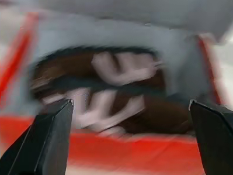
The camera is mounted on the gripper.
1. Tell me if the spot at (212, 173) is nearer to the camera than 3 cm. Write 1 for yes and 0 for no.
0
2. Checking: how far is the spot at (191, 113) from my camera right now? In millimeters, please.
104 mm
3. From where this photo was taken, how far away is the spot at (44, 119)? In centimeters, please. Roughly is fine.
7 cm
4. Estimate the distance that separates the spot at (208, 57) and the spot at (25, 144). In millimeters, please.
212 mm
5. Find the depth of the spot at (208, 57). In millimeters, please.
235 mm
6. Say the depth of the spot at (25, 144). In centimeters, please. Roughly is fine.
7 cm
